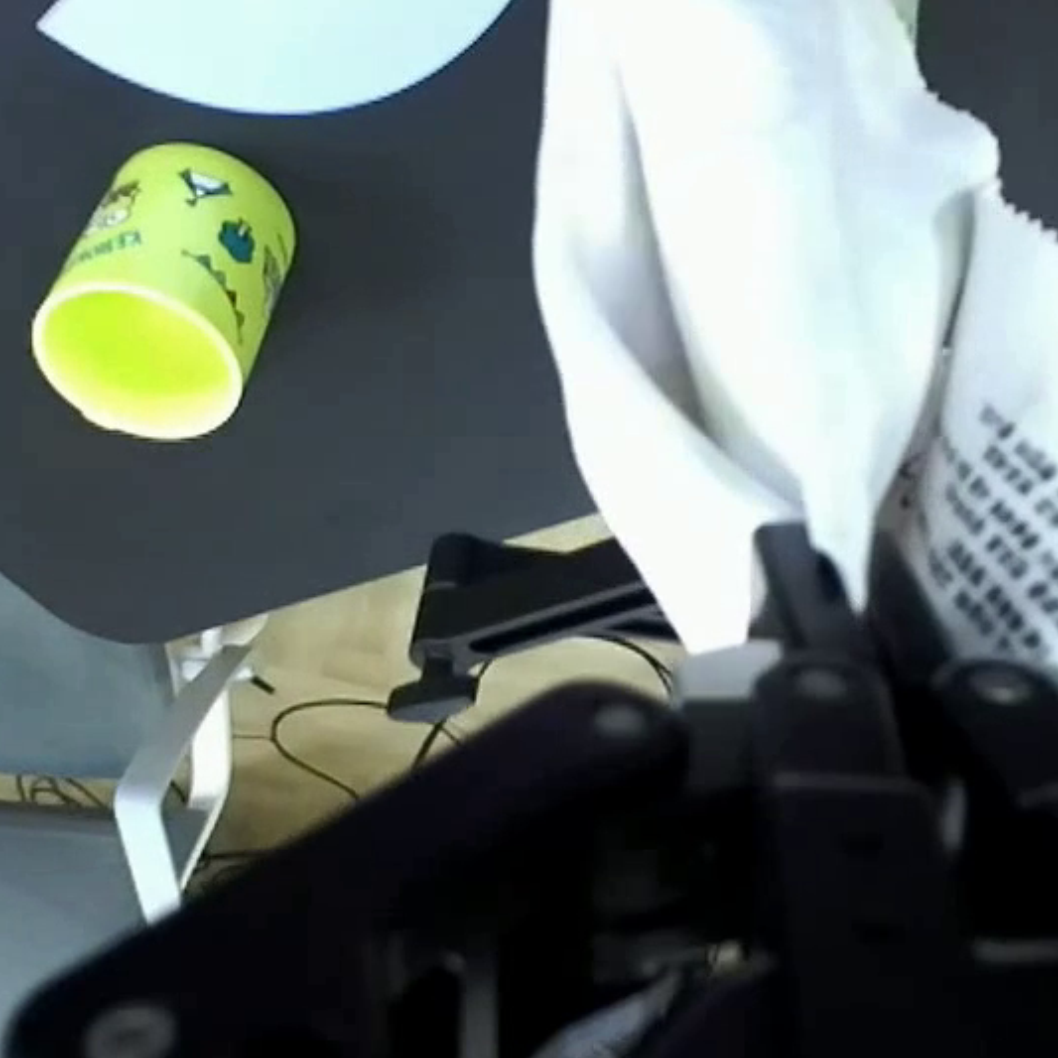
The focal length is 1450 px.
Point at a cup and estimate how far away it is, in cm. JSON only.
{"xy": [169, 360], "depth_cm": 63.7}
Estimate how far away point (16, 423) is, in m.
0.79
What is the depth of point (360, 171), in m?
0.64
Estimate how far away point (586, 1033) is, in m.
0.12
